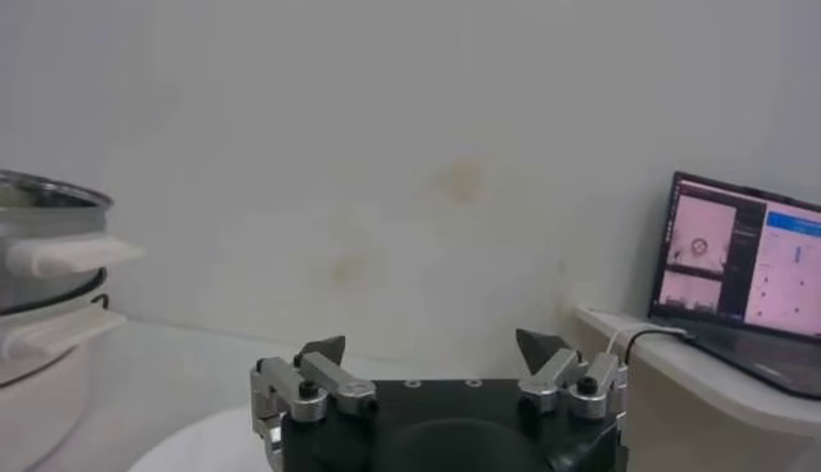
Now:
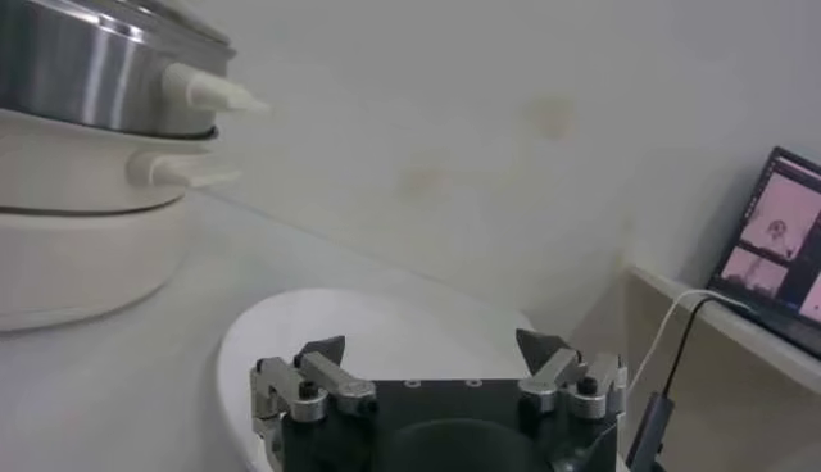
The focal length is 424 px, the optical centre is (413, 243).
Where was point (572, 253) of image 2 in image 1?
[513, 307]
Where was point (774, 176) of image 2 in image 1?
[682, 198]
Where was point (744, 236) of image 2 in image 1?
[671, 259]
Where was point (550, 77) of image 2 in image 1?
[451, 149]
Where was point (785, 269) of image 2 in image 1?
[719, 283]
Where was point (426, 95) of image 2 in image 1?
[337, 187]
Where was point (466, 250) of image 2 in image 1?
[407, 325]
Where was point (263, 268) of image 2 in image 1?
[188, 392]
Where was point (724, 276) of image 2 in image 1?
[662, 301]
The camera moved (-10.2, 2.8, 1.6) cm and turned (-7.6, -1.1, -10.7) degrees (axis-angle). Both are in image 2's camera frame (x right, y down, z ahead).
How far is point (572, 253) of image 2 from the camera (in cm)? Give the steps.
Same point in image 1: (513, 307)
Lens distortion: small
Corrected for the turn = (513, 307) rotated by (7.6, 1.1, 10.7) degrees = (512, 269)
Disparity in x = 512 − 572 = -60 px
Pixels from centre = 512 − 413 = 99 px
Depth = (focal length × move right − pixels from centre × move ahead) ÷ disparity = (424 × (-10.2) − 99 × 1.6) ÷ (-60) = (-4324.8 − 158.4) ÷ (-60) = -4483.2 ÷ (-60) = 74.7 cm
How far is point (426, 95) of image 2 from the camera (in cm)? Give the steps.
Same point in image 1: (337, 187)
Lens distortion: small
Corrected for the turn = (337, 187) rotated by (7.6, 1.1, 10.7) degrees = (361, 116)
Disparity in x = 361 − 426 = -65 px
Pixels from centre = 361 − 413 = -52 px
Depth = (focal length × move right − pixels from centre × move ahead) ÷ disparity = (424 × (-10.2) − (-52) × 1.6) ÷ (-65) = (-4324.8 − (-83.2)) ÷ (-65) = -4241.6 ÷ (-65) = 65.3 cm
